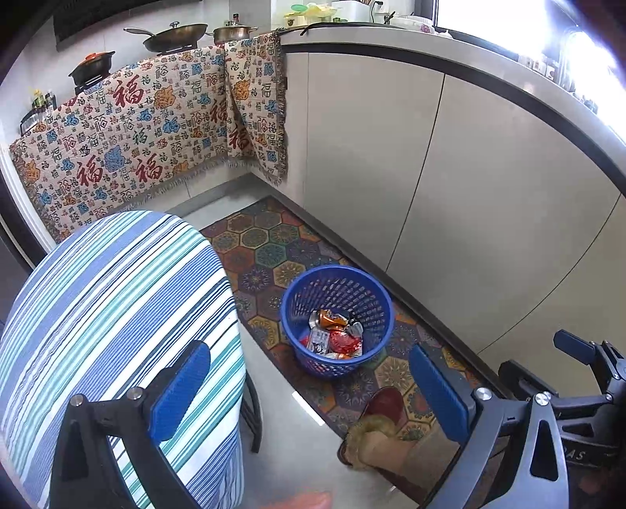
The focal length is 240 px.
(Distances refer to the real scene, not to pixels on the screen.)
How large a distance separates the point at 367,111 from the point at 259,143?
50.4 centimetres

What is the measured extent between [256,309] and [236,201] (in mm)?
658

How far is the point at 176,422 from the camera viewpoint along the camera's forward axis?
0.066 metres

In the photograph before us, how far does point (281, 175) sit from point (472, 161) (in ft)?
2.413

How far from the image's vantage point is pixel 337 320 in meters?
0.670

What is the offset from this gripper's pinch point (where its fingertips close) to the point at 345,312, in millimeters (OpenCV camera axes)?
(112, 98, 590)

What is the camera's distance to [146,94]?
54.9 cm

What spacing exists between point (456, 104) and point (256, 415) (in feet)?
2.960

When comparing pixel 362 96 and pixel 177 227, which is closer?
pixel 177 227

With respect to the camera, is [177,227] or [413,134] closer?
[177,227]

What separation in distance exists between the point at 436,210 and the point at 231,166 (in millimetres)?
863

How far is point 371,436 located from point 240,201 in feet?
3.791

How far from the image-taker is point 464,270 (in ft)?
1.681

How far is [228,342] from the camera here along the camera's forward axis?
0.820ft

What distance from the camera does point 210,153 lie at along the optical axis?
931mm

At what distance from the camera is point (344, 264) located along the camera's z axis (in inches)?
36.27

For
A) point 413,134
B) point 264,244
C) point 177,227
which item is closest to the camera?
point 177,227

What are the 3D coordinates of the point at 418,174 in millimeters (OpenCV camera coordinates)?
(255, -223, 488)

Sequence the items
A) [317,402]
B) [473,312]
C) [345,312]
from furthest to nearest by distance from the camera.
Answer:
[345,312] > [317,402] > [473,312]

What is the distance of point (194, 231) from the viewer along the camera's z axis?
370mm

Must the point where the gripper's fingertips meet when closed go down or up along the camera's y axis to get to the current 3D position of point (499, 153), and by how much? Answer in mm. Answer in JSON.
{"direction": "up", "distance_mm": 254}

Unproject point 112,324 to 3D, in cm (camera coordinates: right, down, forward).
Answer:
(-27.9, 7.8, 24.7)

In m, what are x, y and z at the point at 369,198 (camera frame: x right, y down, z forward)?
(0.175, -0.205, 0.654)

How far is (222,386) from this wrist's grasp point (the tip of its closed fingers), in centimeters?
15.1

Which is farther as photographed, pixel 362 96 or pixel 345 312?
pixel 345 312

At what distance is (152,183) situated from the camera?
817mm

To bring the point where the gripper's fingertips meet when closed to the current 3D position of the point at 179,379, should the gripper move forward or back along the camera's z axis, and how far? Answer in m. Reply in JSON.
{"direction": "back", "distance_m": 0.055}
